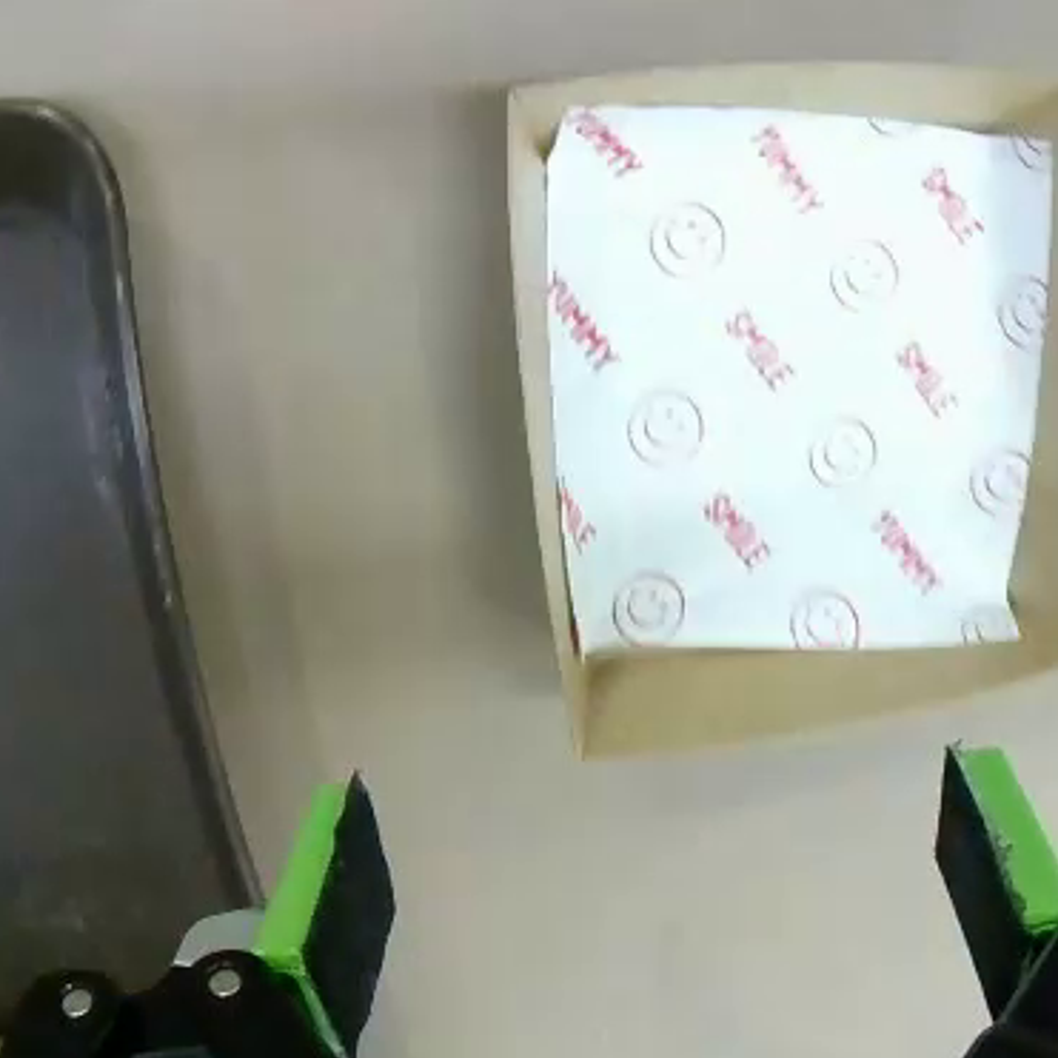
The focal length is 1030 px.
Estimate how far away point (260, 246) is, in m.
0.218
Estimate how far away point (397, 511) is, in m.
0.235
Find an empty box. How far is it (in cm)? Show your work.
Pixel: (799, 400)
Edge pixels: (785, 66), (842, 723)
Span in the image = √((842 − 785)² + (723 − 66)²) = 659 px
Physical span ≈ 14.9 cm
Depth = focal length × physical span / span in the image = 1030 × 14.9 / 659 = 23.3 cm
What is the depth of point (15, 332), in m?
0.204
